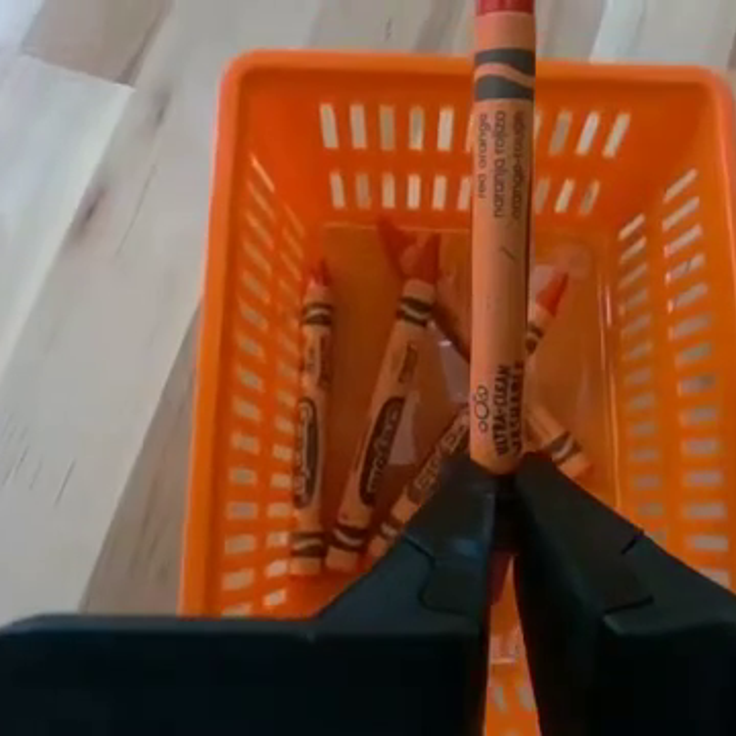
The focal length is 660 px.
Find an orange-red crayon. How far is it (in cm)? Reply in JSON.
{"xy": [348, 538], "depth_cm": 16.7}
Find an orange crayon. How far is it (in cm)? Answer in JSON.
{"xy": [317, 303], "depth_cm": 17.9}
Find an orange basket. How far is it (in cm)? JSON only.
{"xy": [344, 131], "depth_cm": 15.8}
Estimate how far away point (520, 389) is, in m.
0.10
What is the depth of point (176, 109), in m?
0.20
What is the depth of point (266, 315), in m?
0.15
